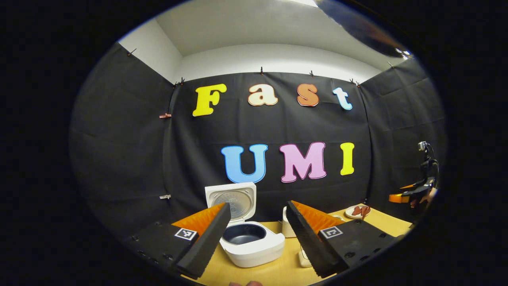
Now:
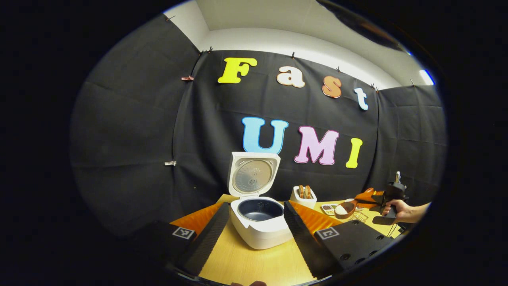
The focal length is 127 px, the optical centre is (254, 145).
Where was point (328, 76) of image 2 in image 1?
[301, 84]
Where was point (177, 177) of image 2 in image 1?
[174, 208]
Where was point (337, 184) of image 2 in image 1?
[336, 194]
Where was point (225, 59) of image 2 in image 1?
[196, 90]
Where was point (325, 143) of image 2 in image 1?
[311, 157]
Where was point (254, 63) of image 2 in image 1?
[224, 89]
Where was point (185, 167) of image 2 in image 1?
[179, 199]
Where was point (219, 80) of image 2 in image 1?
[193, 113]
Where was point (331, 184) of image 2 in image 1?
[328, 196]
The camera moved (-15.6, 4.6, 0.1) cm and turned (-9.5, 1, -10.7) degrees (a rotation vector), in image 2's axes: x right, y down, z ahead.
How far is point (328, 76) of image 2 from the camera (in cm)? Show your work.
In image 1: (301, 84)
Lens distortion: too large to triangulate
Estimated depth ≈ 84.4 cm
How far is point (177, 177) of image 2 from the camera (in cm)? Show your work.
In image 1: (174, 208)
Lens distortion: too large to triangulate
Estimated depth ≈ 84.4 cm
